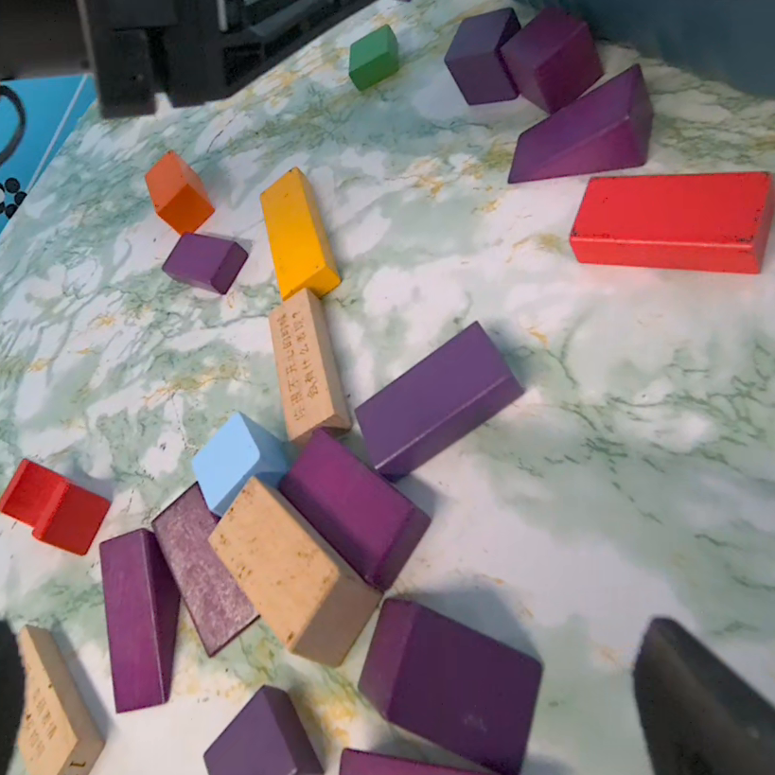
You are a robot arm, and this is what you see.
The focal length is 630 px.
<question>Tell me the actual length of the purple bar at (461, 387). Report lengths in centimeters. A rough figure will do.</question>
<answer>6 centimeters</answer>
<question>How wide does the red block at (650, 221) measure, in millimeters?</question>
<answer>32 millimeters</answer>
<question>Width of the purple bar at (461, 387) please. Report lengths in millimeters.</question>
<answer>30 millimeters</answer>
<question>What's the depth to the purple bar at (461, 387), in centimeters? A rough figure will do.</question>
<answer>23 centimeters</answer>
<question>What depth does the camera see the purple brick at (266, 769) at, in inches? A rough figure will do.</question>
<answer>8 inches</answer>
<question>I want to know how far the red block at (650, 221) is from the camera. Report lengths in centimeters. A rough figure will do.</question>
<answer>22 centimeters</answer>
